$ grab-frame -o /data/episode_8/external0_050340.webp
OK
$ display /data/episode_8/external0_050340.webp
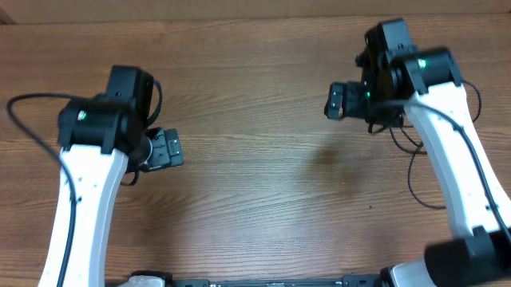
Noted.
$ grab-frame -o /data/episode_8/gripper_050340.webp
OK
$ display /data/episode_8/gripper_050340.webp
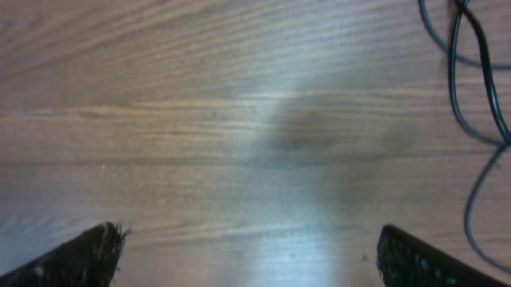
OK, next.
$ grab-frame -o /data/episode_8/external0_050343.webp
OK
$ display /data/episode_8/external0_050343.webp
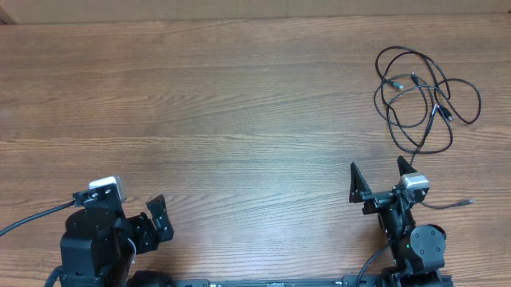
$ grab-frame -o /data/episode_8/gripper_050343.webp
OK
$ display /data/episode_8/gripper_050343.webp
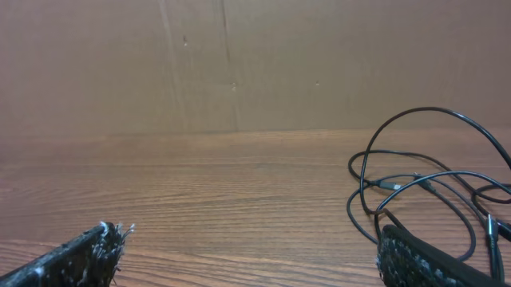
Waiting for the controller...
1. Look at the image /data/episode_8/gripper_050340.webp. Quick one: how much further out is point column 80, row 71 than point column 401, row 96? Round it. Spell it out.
seven centimetres
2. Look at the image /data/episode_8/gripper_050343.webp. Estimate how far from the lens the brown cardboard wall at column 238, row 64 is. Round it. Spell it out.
fifty-nine centimetres
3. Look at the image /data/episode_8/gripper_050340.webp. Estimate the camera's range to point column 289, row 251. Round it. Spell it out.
thirty-three centimetres
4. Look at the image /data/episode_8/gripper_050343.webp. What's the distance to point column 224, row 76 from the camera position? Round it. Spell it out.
sixty-one centimetres
